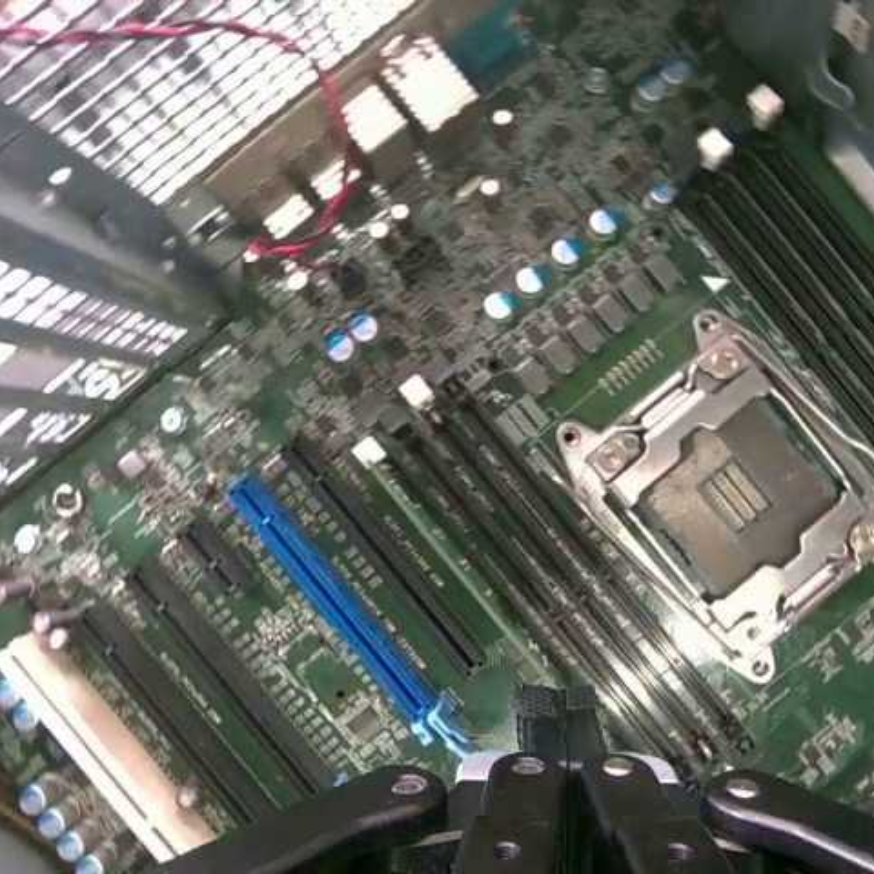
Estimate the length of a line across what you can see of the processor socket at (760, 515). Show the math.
Actual size ≈ 8.3 cm
Opposite edges: (653, 392), (828, 594)
Size in the image = √((828 − 653)² + (594 − 392)²) = 267 px
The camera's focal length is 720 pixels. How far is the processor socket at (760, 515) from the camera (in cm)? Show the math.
Depth = focal length × actual size / size in the image = 720 × 8.3 / 267 = 22.4 cm
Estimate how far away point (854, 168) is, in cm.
22.4
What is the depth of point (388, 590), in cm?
22.3
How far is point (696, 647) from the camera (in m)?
0.224
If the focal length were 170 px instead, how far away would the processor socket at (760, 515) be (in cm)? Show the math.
Depth = focal length × actual size / size in the image = 170 × 8.3 / 267 = 5.3 cm
